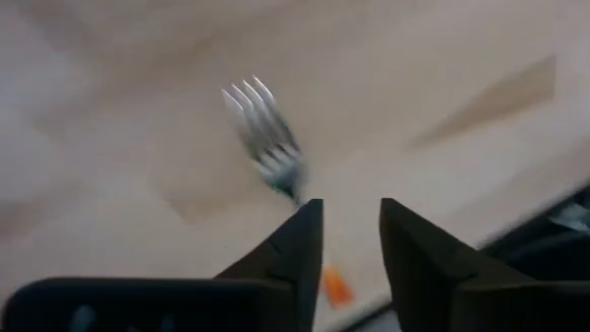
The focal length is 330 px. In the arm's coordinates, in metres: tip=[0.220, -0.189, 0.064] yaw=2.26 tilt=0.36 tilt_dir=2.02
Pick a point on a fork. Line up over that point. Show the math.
Fork: pixel (262, 128)
Where the gripper would land: (295, 135)
Offset right in the picture ≈ -0.018 m
Offset up in the picture ≈ 0.007 m
Picture right, in the arm's axes = (cos(yaw), sin(yaw)) = (cos(2.26), sin(2.26)) = (-0.636, 0.772)
Picture up, in the arm's axes = (-sin(yaw), cos(yaw)) = (-0.772, -0.636)
Move = offset right × picture right + offset up × picture up = -0.018 × (-0.636, 0.772) + 0.007 × (-0.772, -0.636) = (0.006, -0.018) m
Target = tip + move = (0.220, -0.189) + (0.006, -0.018) = (0.226, -0.207) m
Distance to move = √(0.006² + (-0.018)²) = 0.019 m
Lined up before the move (within 0.02 m)? 0.019 < 0.02, so yes
